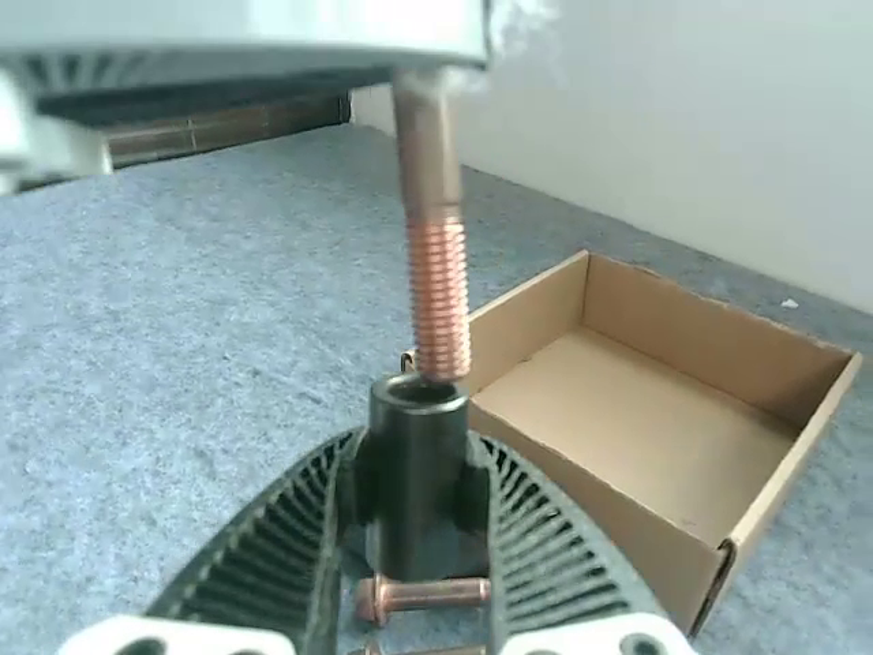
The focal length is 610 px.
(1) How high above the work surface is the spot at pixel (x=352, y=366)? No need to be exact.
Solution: 0.00 metres
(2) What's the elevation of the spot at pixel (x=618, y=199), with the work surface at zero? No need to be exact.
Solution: 0.02 metres
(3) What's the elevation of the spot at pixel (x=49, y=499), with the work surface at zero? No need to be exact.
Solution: 0.00 metres
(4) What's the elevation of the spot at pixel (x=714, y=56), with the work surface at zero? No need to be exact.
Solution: 0.14 metres
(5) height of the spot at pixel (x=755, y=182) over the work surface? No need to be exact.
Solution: 0.06 metres
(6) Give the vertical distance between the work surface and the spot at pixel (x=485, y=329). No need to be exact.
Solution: 0.04 metres
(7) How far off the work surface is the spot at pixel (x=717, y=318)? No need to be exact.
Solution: 0.04 metres
